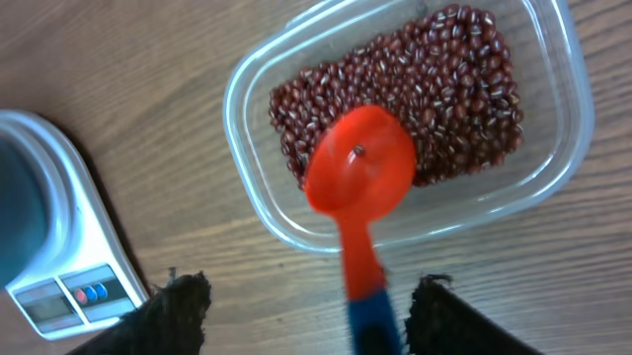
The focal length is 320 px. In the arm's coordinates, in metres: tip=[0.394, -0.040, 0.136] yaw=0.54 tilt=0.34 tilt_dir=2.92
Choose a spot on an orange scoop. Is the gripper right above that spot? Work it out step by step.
Orange scoop: at (360, 173)
Spot straight below the gripper: (363, 186)
Error right in the image ≈ 0.005 m
Error up in the image ≈ 0.025 m
Image right, in the arm's axes = (cos(yaw), sin(yaw)) = (cos(0.54), sin(0.54)) = (0.858, 0.514)
Image up, in the arm's axes = (-sin(yaw), cos(yaw)) = (-0.514, 0.858)
Move = error right × image right + error up × image up = 0.005 × (0.858, 0.514) + 0.025 × (-0.514, 0.858) = (-0.009, 0.024) m
Goal = tip + move = (0.394, -0.040) + (-0.009, 0.024) = (0.385, -0.016) m
Distance to move = √((-0.009)² + 0.024²) = 0.026 m
Lined up (within 0.02 m)? 0.026 ≥ 0.02, so no
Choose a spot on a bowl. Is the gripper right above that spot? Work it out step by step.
Bowl: at (556, 73)
Spot straight below the gripper: (363, 186)
Error right in the image ≈ 0.084 m
Error up in the image ≈ 0.068 m
Image right, in the arm's axes = (cos(yaw), sin(yaw)) = (cos(0.54), sin(0.54)) = (0.858, 0.514)
Image up, in the arm's axes = (-sin(yaw), cos(yaw)) = (-0.514, 0.858)
Move = error right × image right + error up × image up = 0.084 × (0.858, 0.514) + 0.068 × (-0.514, 0.858) = (0.037, 0.102) m
Goal = tip + move = (0.394, -0.040) + (0.037, 0.102) = (0.431, 0.062) m
Distance to move = √(0.037² + 0.102²) = 0.109 m
Lined up (within 0.02 m)? 0.109 ≥ 0.02, so no
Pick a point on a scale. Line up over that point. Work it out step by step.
Scale: at (77, 287)
Spot straight below the gripper: (363, 186)
Error right in the image ≈ -0.266 m
Error up in the image ≈ -0.112 m
Image right, in the arm's axes = (cos(yaw), sin(yaw)) = (cos(0.54), sin(0.54)) = (0.858, 0.514)
Image up, in the arm's axes = (-sin(yaw), cos(yaw)) = (-0.514, 0.858)
Move = error right × image right + error up × image up = -0.266 × (0.858, 0.514) + (-0.112) × (-0.514, 0.858) = (-0.171, -0.233) m
Goal = tip + move = (0.394, -0.040) + (-0.171, -0.233) = (0.223, -0.273) m
Distance to move = √((-0.171)² + (-0.233)²) = 0.289 m
Lined up before moving (within 0.02 m)? 0.289 ≥ 0.02, so no
